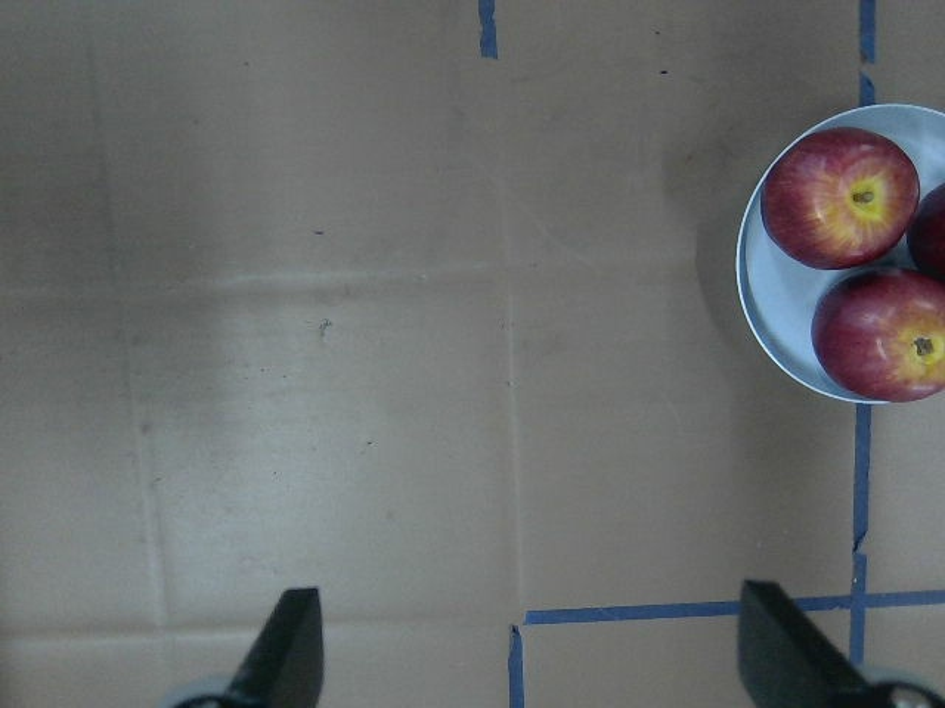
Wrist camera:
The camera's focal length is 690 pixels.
To center the gripper's aim on the streaky pink-red apple seen at (842, 192), which vertical direction in the camera picture? up
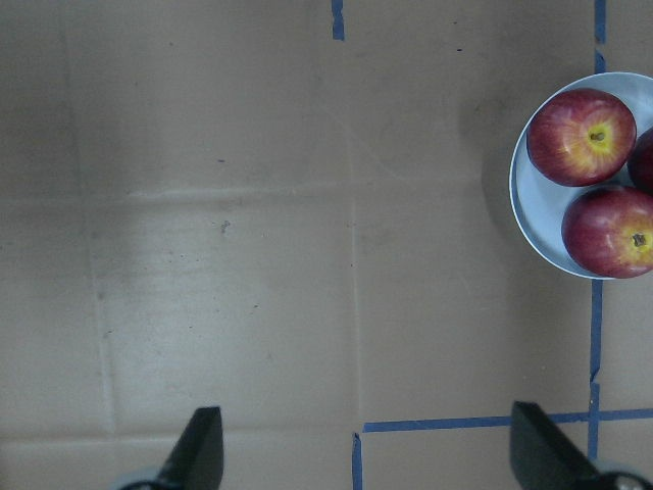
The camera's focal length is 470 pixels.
To center the gripper's aim on the streaky pink-red apple seen at (582, 137), which vertical direction in the camera picture? up
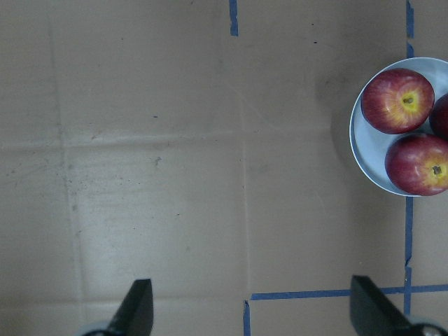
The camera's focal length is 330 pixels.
To center the gripper's aim on the streaky pink-red apple seen at (397, 99), which vertical direction in the camera picture? up
